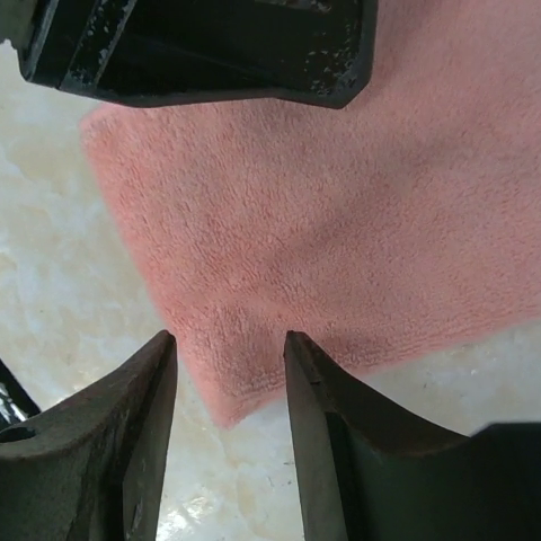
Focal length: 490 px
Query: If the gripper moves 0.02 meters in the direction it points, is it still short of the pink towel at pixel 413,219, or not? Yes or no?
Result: Yes.
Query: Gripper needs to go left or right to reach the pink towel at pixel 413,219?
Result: right
